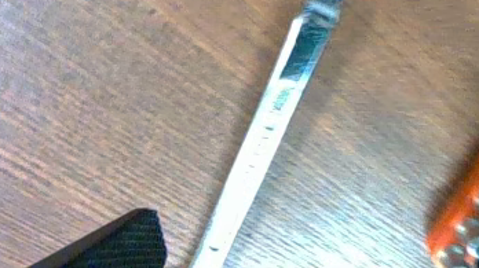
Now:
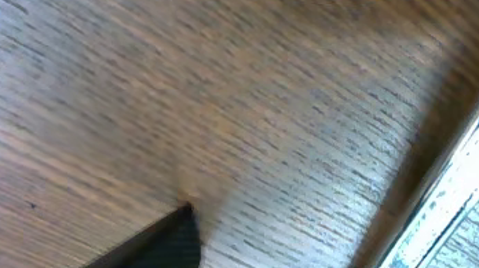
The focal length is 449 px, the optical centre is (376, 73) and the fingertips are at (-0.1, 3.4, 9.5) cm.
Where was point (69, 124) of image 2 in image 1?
[18, 123]
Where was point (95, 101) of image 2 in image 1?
[39, 107]
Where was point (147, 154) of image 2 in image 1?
[67, 144]
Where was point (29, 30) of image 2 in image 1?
[5, 64]
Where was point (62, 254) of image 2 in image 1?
out of view
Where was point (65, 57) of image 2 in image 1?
[24, 80]
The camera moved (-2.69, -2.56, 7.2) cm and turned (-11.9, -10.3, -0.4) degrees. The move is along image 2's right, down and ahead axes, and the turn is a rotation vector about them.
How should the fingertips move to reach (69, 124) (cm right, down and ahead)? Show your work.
In image 1: (18, 123)
Lens distortion: small
With the camera's turn undone = (18, 123) rotated by (11.9, 10.3, 0.4) degrees = (135, 27)
Shift in y = 27 - 124 = -97 px
Pixels from centre = 27 - 73 = -46 px
Depth = (focal length * move down - pixels from centre * move ahead) / shift = (449 * (-2.56) - (-46) * 7.2) / (-97) = (-1149.44 - (-331.2)) / (-97) = -818.24 / (-97) = 8.4 cm
Right of the camera = (x - centre x) * depth / focal length = (69 - 376) * 8.4 / 449 = -5.7 cm
Down from the camera = (y - centre y) * depth / focal length = (124 - 73) * 8.4 / 449 = 1.0 cm
Offset = (right, down, depth) - fingertips = (-5.7, 1.0, 8.4) - (-0.1, 3.4, 9.5) = (-5.6, -2.4, -1.1) cm
Between the fingers? no
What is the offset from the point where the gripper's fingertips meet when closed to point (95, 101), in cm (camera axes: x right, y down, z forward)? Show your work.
In image 1: (39, 107)
Lens distortion: small
With the camera's turn undone = (39, 107) rotated by (11.9, 10.3, 0.4) degrees = (150, 13)
Shift in y = 13 - 101 = -88 px
Pixels from centre = 13 - 73 = -60 px
Depth = (focal length * move down - pixels from centre * move ahead) / shift = (449 * (-2.56) - (-60) * 7.2) / (-88) = (-1149.44 - (-432)) / (-88) = -717.44 / (-88) = 8.2 cm
Right of the camera = (x - centre x) * depth / focal length = (95 - 376) * 8.2 / 449 = -5.1 cm
Down from the camera = (y - centre y) * depth / focal length = (101 - 73) * 8.2 / 449 = 0.5 cm
Offset = (right, down, depth) - fingertips = (-5.1, 0.5, 8.2) - (-0.1, 3.4, 9.5) = (-5.0, -2.9, -1.3) cm
Between the fingers? no
